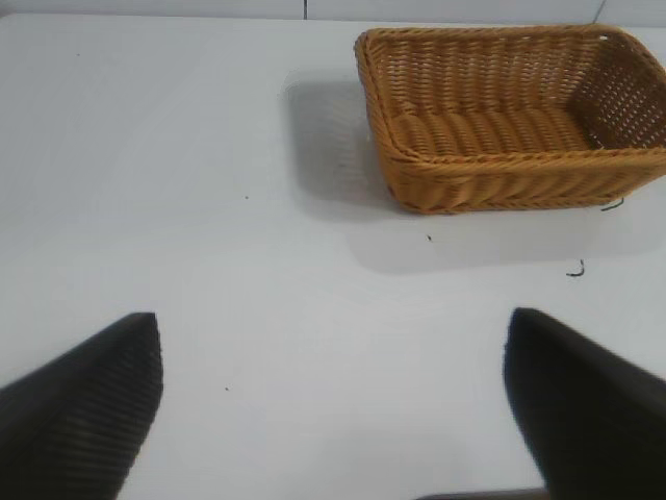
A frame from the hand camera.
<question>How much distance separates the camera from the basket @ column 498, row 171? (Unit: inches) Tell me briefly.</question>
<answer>Somewhere near 15.8 inches.</answer>
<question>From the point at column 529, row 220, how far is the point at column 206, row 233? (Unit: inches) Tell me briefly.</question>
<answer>Looks like 11.1 inches.</answer>
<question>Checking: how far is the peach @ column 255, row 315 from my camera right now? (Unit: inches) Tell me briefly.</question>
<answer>I can't spot any peach.</answer>
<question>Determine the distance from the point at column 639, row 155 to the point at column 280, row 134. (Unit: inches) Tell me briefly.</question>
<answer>12.5 inches or so.</answer>
